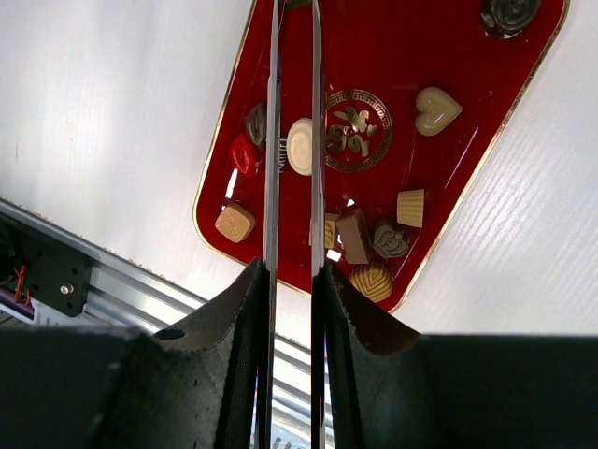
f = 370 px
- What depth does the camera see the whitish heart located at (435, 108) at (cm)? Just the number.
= 22.1
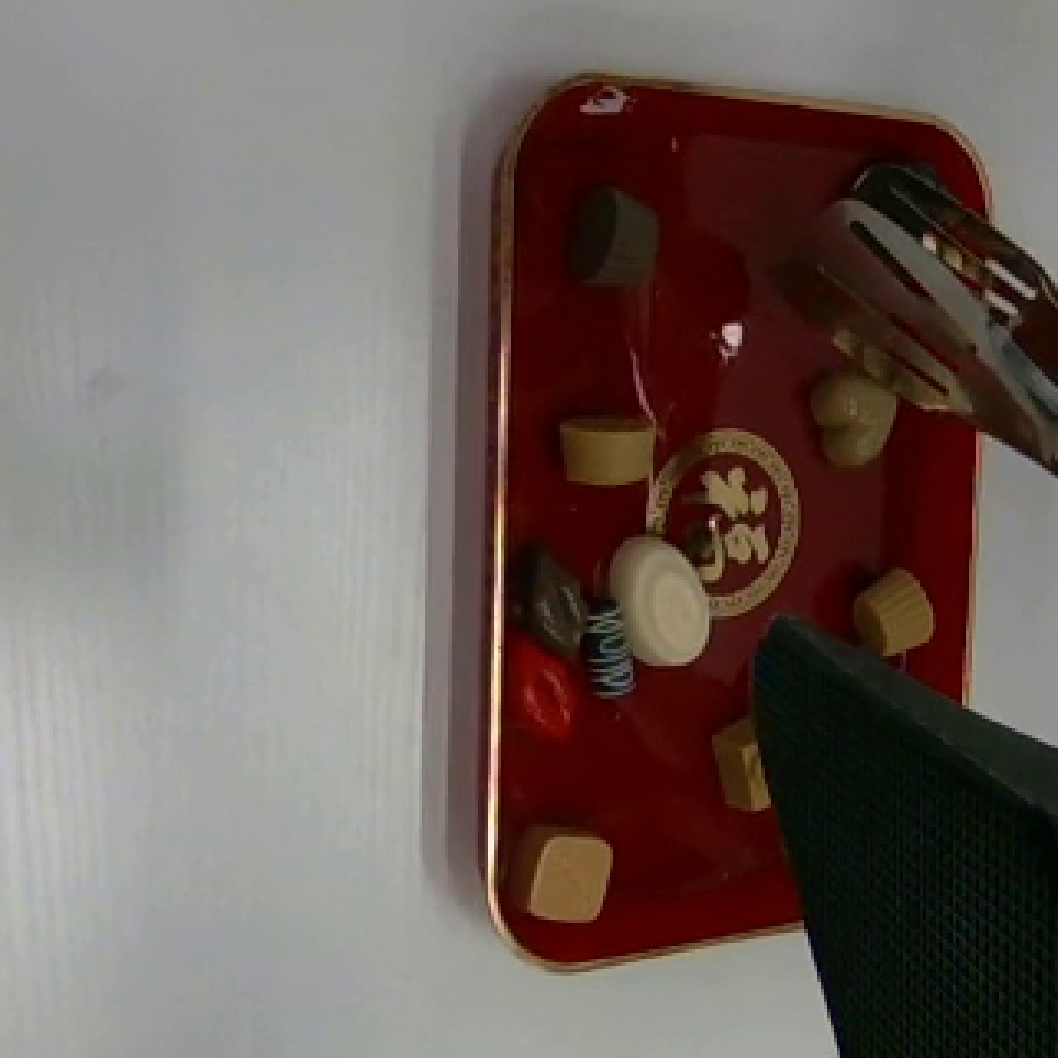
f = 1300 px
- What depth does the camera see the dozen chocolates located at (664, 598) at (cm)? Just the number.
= 35.9
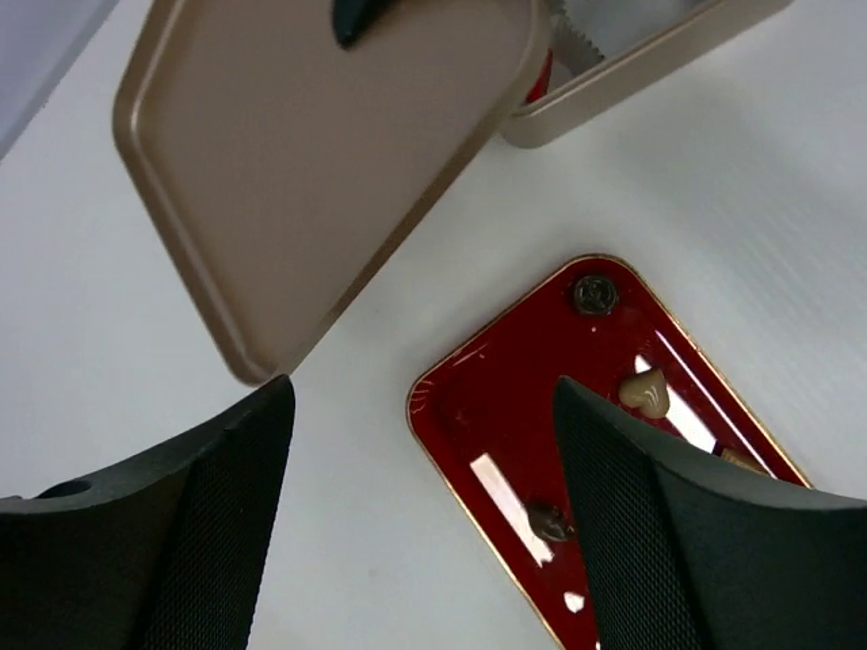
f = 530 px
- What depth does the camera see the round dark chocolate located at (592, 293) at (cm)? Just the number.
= 30.4
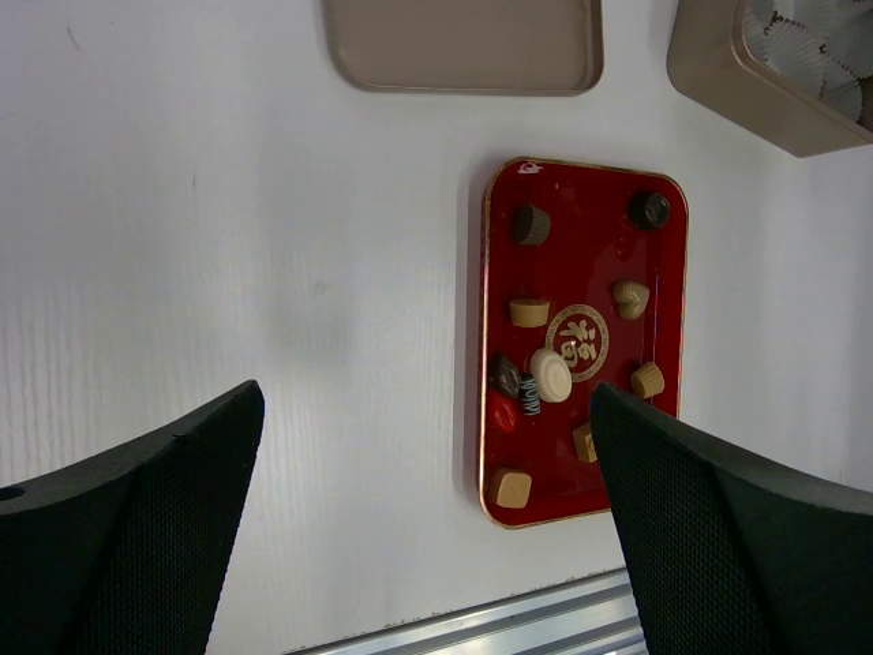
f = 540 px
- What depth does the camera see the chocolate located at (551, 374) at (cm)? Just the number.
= 35.8
